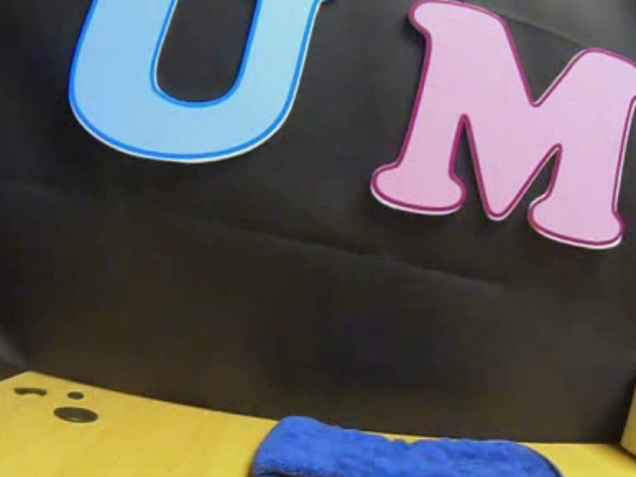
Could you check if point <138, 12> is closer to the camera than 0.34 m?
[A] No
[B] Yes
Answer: A
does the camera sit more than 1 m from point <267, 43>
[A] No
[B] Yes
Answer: A
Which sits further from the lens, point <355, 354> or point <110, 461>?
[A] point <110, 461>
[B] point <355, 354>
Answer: B
